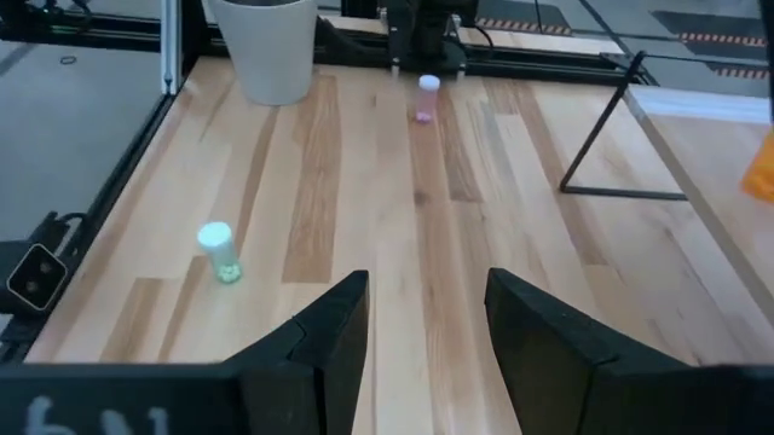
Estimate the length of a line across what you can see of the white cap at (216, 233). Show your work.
Actual size ≈ 2.6 cm
Opposite edges: (199, 241), (230, 228)
Size in pixels = √((230 - 199)² + (241 - 228)²) = 34 px
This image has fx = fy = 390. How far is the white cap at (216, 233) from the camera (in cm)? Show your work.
Distance from the camera = focal length × actual size / size in pixels = 390 × 2.6 / 34 = 29.8 cm
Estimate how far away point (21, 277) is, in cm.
29.7
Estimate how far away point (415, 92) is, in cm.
60.0
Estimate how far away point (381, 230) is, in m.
0.420
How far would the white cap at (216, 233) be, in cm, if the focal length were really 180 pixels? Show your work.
Distance from the camera = focal length × actual size / size in pixels = 180 × 2.6 / 34 = 13.8 cm
